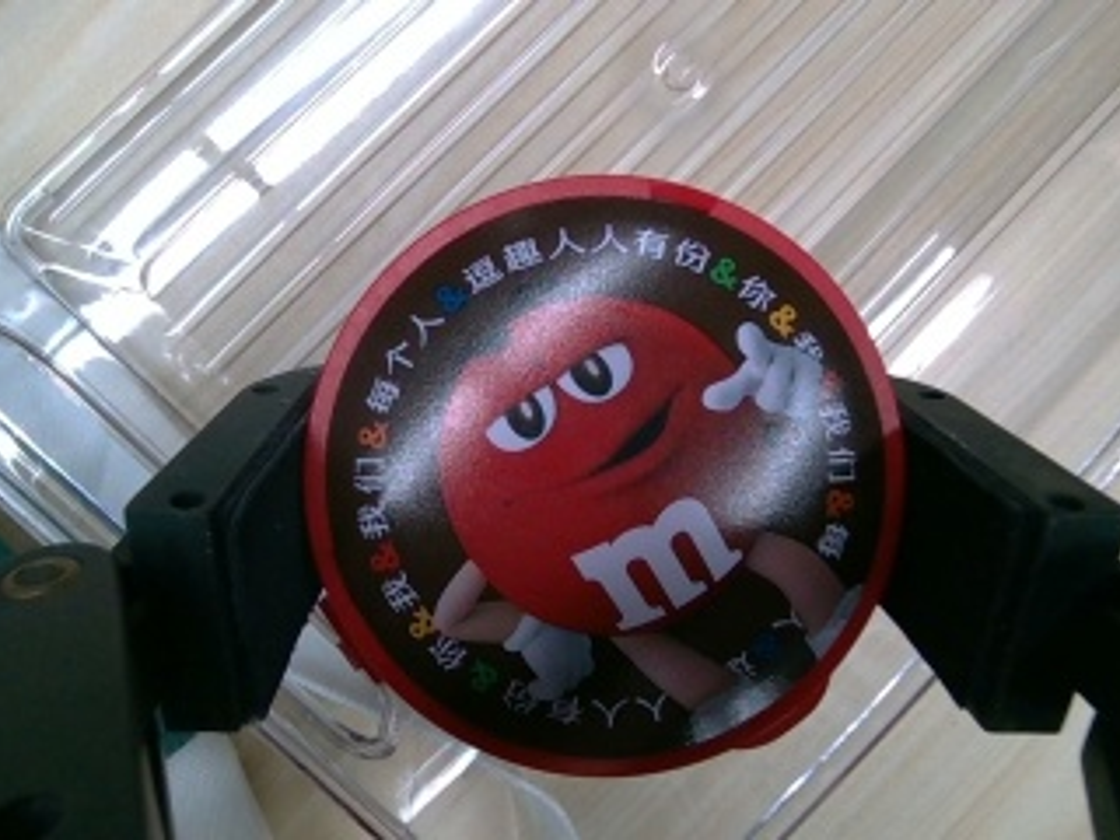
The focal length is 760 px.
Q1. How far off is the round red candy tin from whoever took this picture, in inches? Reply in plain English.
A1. 3.1 in.

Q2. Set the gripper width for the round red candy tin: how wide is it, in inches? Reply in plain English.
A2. 2.5 in

